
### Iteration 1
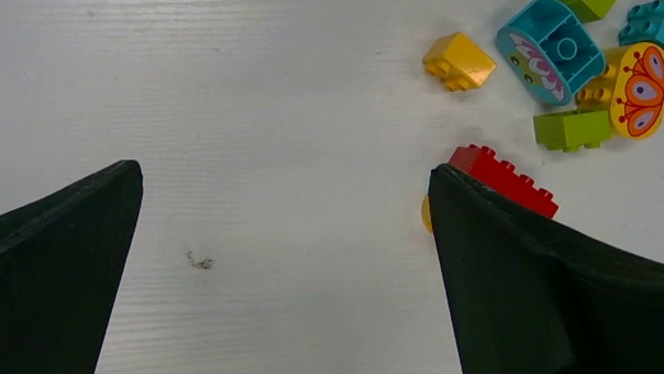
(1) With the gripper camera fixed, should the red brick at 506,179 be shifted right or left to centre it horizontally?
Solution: Left.

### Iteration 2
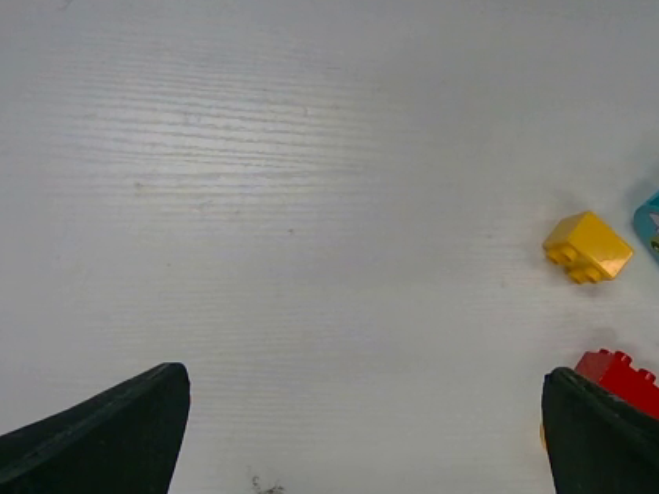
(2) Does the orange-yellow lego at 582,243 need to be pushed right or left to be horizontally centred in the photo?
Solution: Left.
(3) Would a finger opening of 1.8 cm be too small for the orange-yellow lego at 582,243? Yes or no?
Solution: Yes.

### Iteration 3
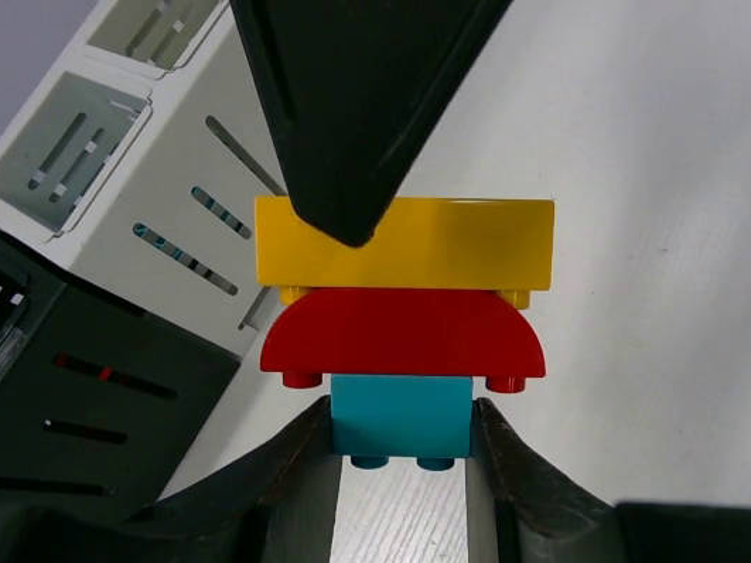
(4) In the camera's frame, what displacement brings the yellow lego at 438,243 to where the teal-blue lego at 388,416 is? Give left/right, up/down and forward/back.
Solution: Left 1 cm, down 4 cm, forward 1 cm.
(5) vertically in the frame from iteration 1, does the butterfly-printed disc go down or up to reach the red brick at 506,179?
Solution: Down.
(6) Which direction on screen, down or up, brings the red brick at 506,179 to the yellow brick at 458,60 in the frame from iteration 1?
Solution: Up.
